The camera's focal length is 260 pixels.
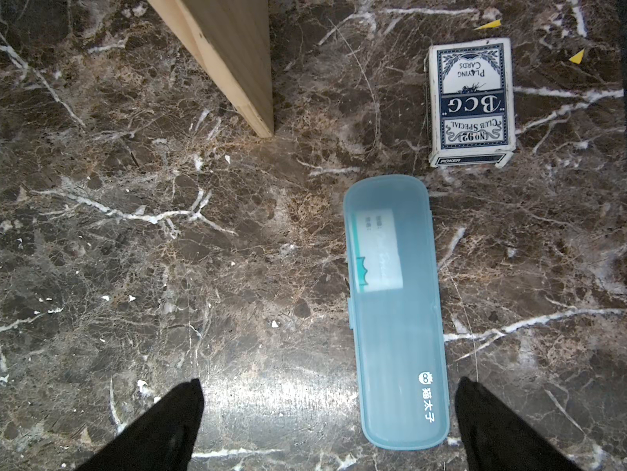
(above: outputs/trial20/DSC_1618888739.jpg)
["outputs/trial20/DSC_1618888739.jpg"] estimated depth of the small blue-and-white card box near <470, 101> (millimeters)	220
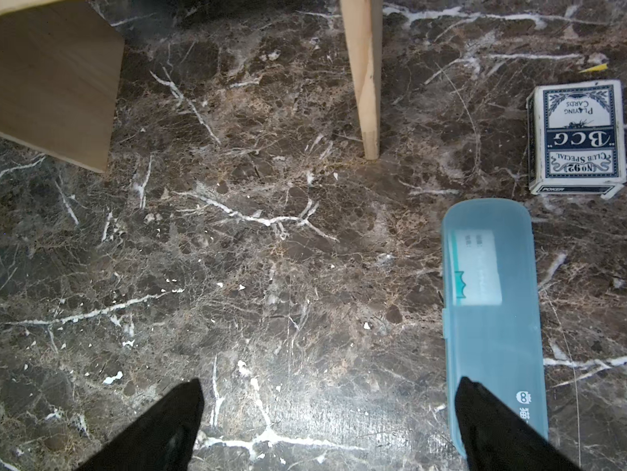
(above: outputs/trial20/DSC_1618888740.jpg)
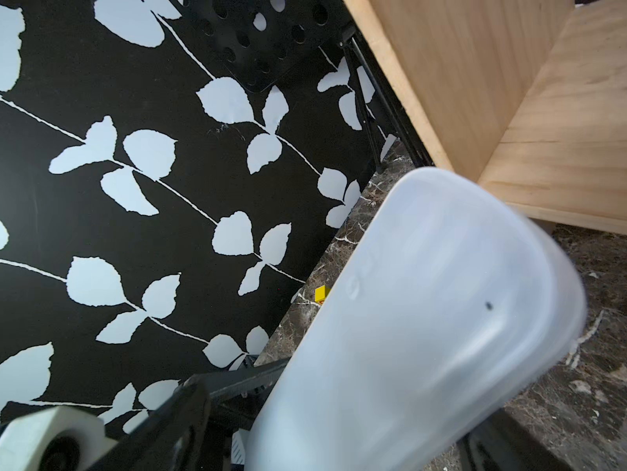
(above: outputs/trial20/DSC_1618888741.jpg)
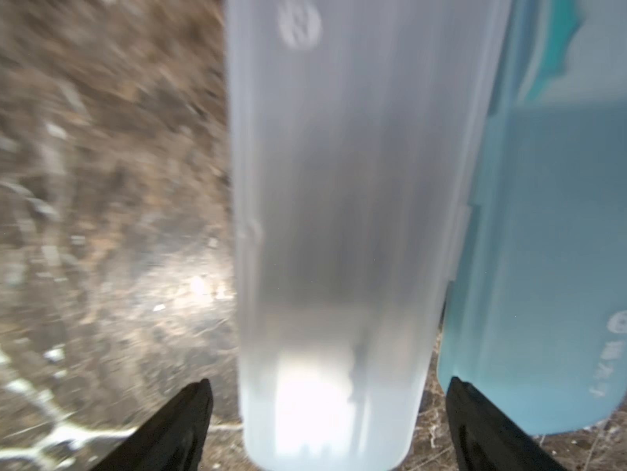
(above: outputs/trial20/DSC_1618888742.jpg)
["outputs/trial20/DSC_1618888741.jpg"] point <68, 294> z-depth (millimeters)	476
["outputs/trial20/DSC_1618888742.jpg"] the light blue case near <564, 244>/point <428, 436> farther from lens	point <428, 436>
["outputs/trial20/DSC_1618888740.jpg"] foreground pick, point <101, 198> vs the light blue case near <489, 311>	light blue case near <489, 311>
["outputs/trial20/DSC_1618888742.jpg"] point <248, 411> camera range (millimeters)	131
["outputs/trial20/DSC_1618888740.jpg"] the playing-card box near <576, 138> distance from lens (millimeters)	228
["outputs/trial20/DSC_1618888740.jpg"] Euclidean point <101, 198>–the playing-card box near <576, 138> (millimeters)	565
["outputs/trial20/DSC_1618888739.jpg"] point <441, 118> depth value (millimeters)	223
